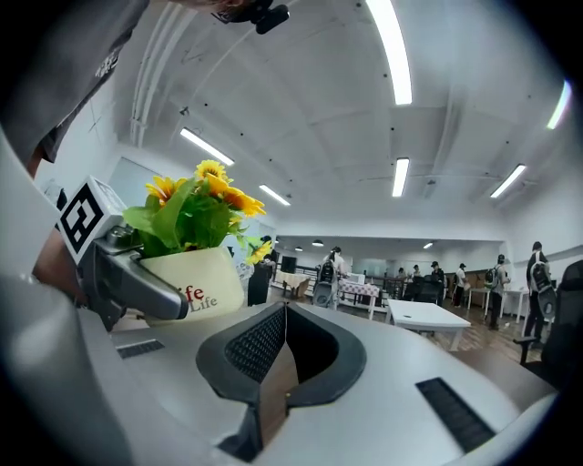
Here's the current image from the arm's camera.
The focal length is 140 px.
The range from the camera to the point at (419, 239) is 328.6 centimetres.
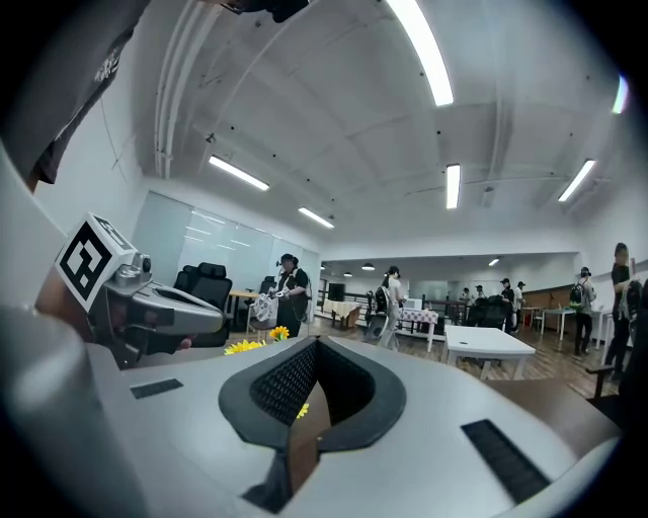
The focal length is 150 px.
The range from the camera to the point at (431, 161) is 250.4 centimetres.
